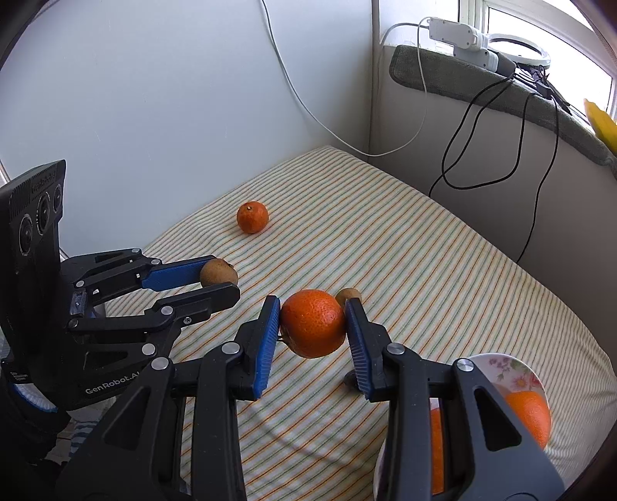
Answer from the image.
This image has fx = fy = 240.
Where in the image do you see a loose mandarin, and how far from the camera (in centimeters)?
(252, 217), 26.8 cm

